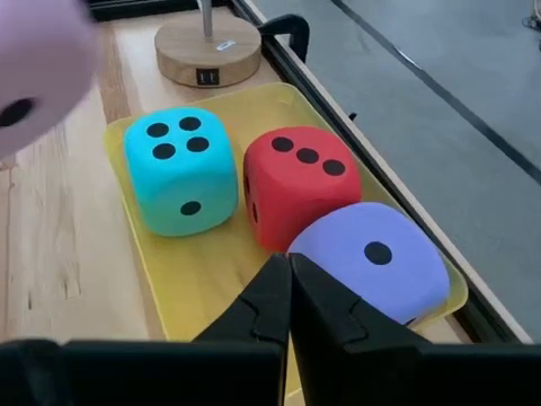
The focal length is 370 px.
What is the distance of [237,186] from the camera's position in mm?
302

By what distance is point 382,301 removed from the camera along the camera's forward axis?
8.27 inches

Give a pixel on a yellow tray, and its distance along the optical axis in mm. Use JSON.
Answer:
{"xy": [187, 296], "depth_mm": 287}

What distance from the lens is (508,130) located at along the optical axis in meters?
1.844

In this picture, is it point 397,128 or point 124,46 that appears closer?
point 124,46

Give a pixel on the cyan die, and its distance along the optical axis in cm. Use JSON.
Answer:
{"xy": [178, 169], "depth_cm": 26.3}

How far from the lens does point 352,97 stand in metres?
1.918

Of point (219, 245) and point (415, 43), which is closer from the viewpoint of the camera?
point (219, 245)

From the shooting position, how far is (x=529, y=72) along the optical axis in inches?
86.81

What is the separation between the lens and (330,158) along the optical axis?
28.0 cm

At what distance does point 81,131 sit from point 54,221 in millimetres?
123

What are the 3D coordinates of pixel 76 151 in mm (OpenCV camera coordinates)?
(-205, -54, 376)

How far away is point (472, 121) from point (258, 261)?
1915mm

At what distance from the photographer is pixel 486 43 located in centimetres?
239.9

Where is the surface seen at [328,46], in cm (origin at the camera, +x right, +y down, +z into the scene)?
(34.7, -94.1, 222.6)

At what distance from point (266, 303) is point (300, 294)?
14 mm

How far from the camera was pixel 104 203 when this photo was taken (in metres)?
0.337

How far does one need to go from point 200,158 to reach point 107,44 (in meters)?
0.358
